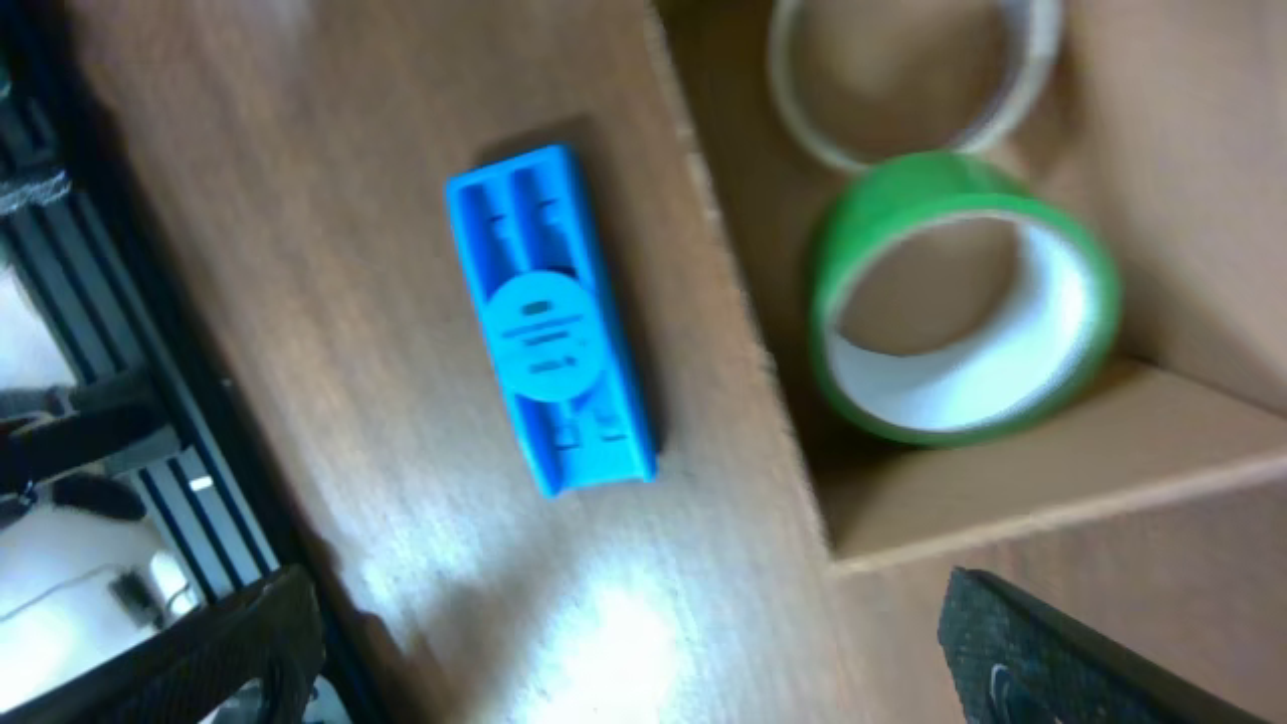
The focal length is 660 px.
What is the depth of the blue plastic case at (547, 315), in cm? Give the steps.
Physical size ≈ 14.5 cm
Edges: (505, 162), (593, 484)
Size in the image = sqrt((593 - 505)^2 + (484 - 162)^2) = 334 px
Depth = focal length * physical size / size in the image = 660 * 14.5 / 334 = 28.7 cm
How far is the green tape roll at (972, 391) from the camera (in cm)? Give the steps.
Physical size ≈ 9.8 cm
Edges: (822, 234), (1077, 387)
Size in the image = sqrt((1077 - 822)^2 + (387 - 234)^2) = 297 px
Depth = focal length * physical size / size in the image = 660 * 9.8 / 297 = 21.8 cm
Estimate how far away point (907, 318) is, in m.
0.265
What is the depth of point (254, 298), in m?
0.318
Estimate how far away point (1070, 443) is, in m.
0.205
